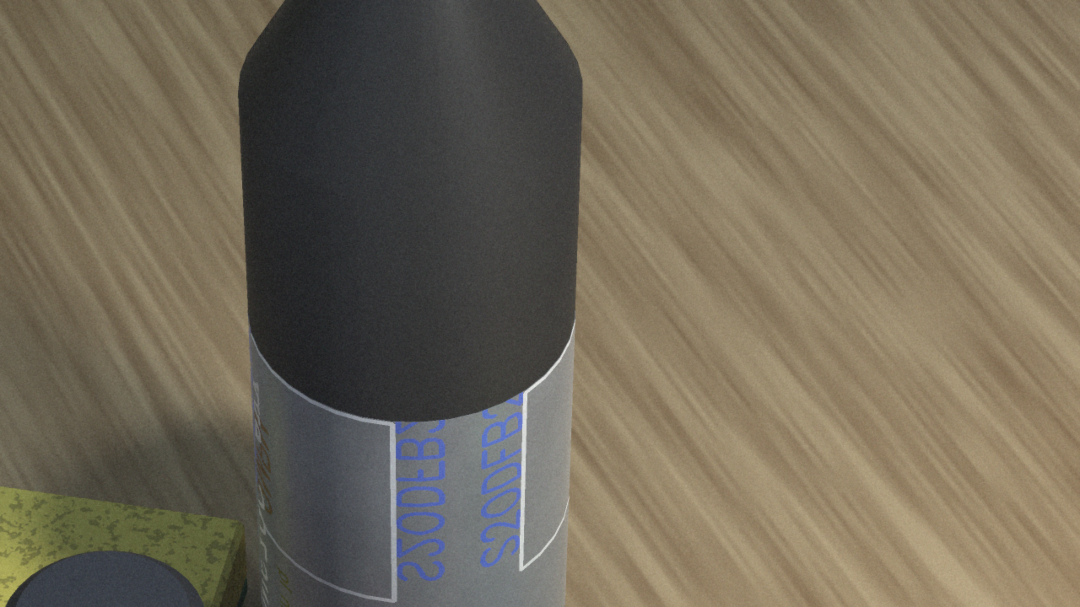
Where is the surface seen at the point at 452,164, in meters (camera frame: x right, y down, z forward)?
(-0.022, -0.034, 0.955)

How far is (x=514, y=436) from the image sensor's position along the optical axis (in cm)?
102.8

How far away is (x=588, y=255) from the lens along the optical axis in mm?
1284

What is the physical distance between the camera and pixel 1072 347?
1.256 m

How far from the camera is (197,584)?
1.134 m

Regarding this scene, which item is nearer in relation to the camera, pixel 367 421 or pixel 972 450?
pixel 367 421

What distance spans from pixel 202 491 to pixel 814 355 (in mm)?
204

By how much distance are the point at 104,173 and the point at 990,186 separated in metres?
0.300

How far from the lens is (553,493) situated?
1.064 meters

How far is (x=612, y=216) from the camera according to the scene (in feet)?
4.257

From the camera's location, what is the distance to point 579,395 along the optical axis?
123.6cm

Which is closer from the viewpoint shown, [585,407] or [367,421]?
[367,421]

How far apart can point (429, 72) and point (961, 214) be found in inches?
15.47

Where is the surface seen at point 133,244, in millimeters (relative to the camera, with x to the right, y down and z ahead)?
(-135, -19, 1283)

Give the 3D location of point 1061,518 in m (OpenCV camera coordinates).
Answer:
(0.162, 0.067, 1.202)

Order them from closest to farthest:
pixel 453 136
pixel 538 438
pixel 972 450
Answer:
pixel 453 136
pixel 538 438
pixel 972 450

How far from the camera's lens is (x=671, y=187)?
1.309 m

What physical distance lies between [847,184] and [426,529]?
12.62 inches

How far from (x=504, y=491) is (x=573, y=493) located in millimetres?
167

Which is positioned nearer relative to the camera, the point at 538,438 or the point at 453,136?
the point at 453,136

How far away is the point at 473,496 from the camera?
3.394ft

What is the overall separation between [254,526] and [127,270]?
0.405 ft

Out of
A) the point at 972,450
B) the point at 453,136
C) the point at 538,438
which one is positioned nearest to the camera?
the point at 453,136
